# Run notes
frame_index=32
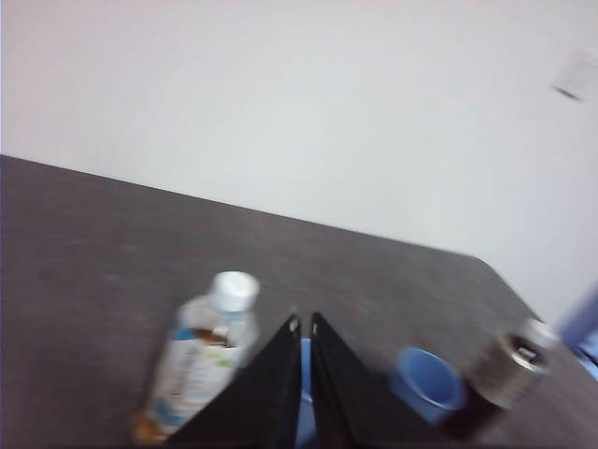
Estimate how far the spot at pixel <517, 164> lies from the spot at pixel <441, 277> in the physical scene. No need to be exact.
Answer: around 34 cm
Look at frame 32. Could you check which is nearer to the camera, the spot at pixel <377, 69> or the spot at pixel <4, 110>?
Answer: the spot at pixel <4, 110>
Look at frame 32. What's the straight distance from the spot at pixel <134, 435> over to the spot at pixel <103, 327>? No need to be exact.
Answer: around 14 cm
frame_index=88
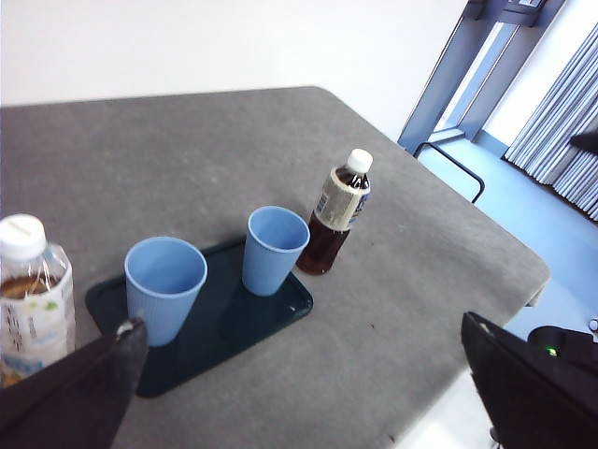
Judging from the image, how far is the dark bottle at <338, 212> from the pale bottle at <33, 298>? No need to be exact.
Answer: around 36 cm
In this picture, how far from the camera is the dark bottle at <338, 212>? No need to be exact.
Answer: around 58 cm
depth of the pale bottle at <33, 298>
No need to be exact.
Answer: around 32 cm
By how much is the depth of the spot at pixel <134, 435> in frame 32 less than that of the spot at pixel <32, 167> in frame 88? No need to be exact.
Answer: 22 cm
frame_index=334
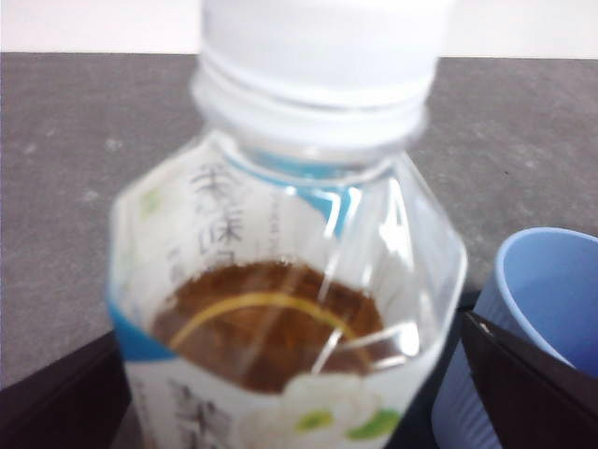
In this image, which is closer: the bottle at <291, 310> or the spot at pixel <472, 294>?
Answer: the bottle at <291, 310>
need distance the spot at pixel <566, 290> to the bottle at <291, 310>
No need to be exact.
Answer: around 13 cm
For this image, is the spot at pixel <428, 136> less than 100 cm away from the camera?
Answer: yes
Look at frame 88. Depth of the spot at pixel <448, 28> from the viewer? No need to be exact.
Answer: around 156 cm
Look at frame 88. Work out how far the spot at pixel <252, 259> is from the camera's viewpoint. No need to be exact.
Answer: around 56 cm
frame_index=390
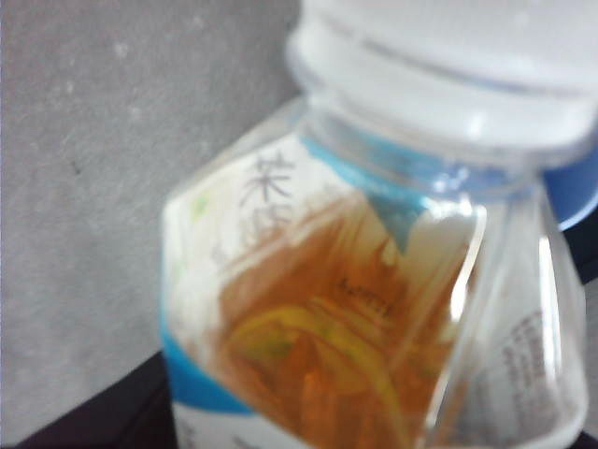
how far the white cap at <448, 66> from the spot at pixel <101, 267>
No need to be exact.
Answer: around 32 cm
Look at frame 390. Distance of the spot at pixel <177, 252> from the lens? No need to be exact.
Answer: around 16 cm
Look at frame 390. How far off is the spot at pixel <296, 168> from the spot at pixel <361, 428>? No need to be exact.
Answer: around 15 cm
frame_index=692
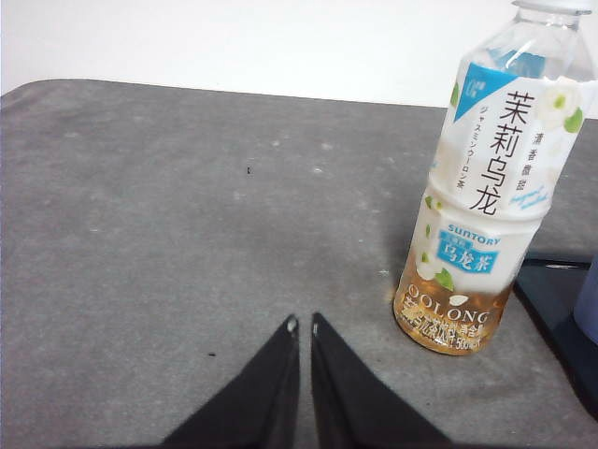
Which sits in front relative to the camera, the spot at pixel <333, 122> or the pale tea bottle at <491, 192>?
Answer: the pale tea bottle at <491, 192>
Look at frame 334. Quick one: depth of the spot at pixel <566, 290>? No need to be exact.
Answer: around 19 cm
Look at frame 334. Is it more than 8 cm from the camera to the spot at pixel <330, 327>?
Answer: yes
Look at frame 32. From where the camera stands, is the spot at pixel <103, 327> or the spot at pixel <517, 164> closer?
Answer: the spot at pixel <103, 327>
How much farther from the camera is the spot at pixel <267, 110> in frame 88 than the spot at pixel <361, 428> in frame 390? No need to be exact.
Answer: 97 cm
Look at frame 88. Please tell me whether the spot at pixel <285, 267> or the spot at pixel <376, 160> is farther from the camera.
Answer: the spot at pixel <376, 160>
